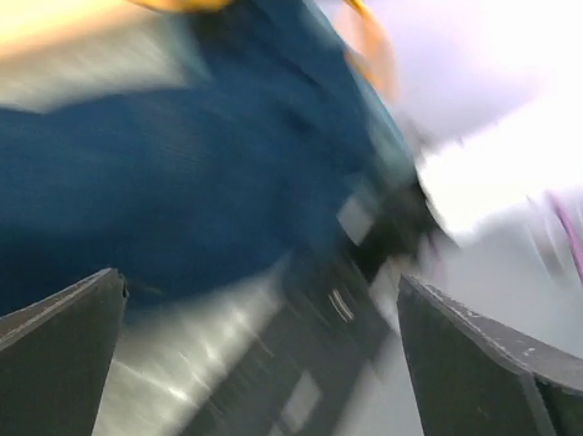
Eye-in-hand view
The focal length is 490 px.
The range from the camera to the skirt at <71, 186> is 22.9 centimetres.
The camera is separated from the point at <32, 77> by 53.1 centimetres.
The distance separating the point at <32, 77> and the skirt at <71, 186> is roughly 38.0 centimetres.
The point at <178, 316> appears at a camera distance of 46.7 centimetres.
From where the picture was taken, the point at <413, 119> is about 78.2 centimetres away.
The distance from the camera to the point at <445, 219> comes out to 47.3 centimetres.
